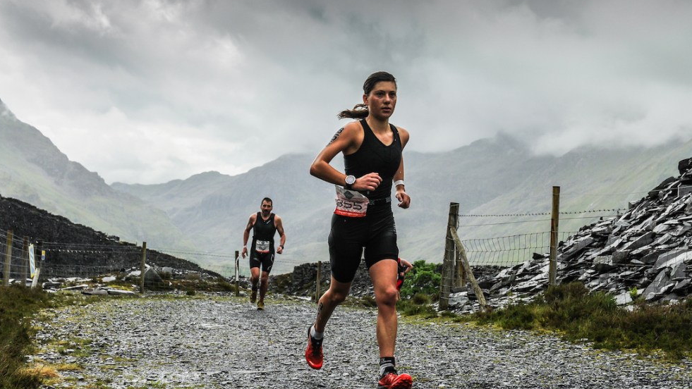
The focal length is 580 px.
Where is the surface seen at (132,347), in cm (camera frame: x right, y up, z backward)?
(-269, -194, -736)

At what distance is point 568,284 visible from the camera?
11.2 m

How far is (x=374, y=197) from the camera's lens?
4974 millimetres

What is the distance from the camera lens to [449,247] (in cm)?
1337

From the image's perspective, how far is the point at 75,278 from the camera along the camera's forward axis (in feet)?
84.6

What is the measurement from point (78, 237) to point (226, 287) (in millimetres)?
22858

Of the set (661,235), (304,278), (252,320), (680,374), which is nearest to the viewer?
(680,374)

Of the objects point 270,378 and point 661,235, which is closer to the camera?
point 270,378

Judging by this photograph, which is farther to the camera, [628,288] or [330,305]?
[628,288]

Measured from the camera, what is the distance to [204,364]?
6.26 m

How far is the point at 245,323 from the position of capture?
10919mm

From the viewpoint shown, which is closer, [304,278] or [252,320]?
[252,320]

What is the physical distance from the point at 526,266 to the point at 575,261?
166 centimetres

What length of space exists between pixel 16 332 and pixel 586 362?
21.7 ft

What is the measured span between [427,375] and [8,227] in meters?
43.5

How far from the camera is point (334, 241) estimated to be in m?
5.06

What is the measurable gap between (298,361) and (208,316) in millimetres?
6401

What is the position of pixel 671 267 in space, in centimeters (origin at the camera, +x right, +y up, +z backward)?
(637, -143, -1123)

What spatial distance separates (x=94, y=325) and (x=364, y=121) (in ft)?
22.7

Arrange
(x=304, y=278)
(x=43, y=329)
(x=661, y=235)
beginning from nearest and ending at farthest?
(x=43, y=329), (x=661, y=235), (x=304, y=278)

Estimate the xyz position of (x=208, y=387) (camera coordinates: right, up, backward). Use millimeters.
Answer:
(-1188, -1668, -5027)

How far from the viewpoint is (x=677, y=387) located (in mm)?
5149

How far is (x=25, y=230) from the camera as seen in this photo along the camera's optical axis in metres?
41.8
